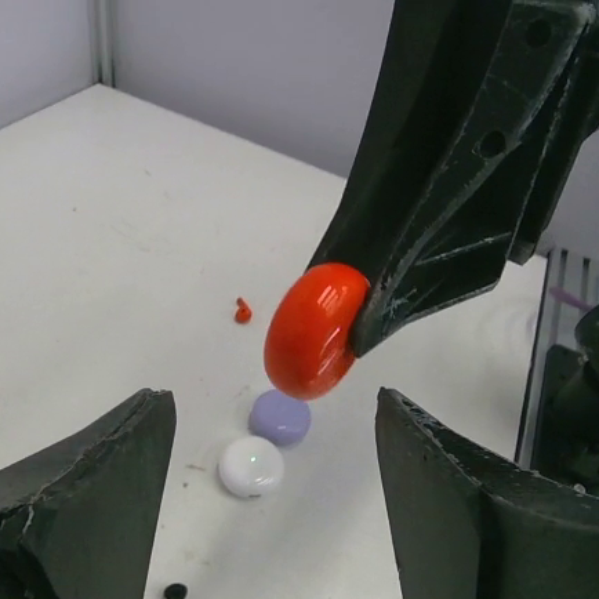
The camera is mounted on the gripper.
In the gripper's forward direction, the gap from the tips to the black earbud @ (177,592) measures 0.5 inches.
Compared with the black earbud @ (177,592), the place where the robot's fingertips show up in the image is higher.
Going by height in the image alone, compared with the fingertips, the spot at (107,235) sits higher.
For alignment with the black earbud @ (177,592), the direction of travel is left.
